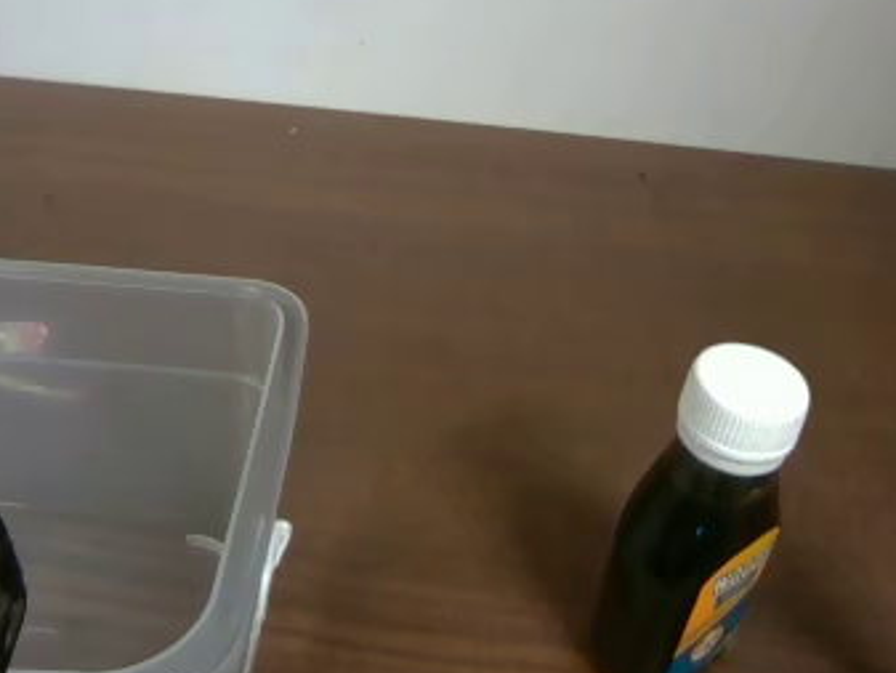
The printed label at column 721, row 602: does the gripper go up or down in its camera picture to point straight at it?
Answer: down
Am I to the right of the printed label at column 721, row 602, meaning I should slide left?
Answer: no
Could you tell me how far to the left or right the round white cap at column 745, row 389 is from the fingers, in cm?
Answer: 7.7 right
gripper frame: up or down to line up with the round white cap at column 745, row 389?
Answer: down
